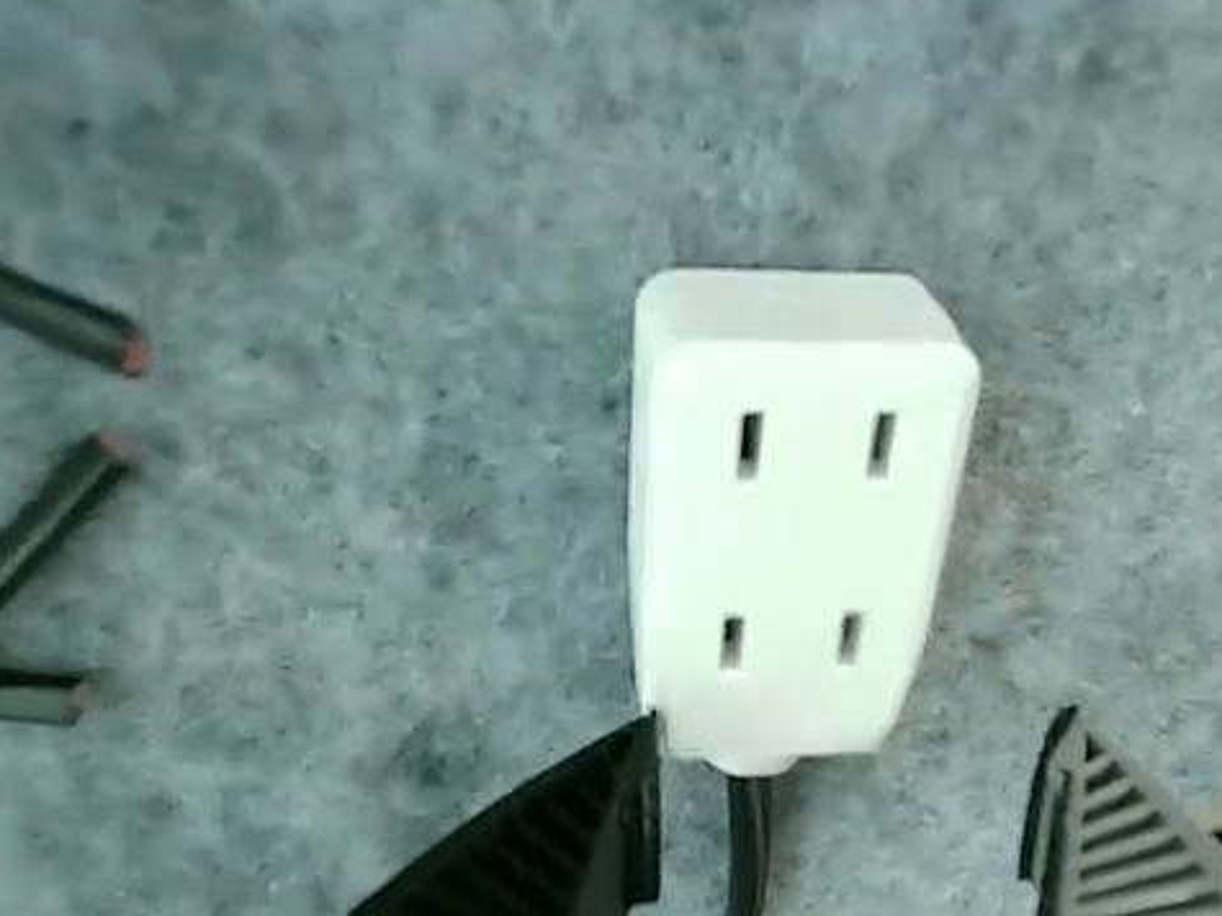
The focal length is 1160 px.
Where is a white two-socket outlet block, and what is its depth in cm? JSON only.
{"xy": [801, 400], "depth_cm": 10.2}
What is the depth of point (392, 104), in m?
0.103
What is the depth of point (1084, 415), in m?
0.129
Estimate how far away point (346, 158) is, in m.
0.105
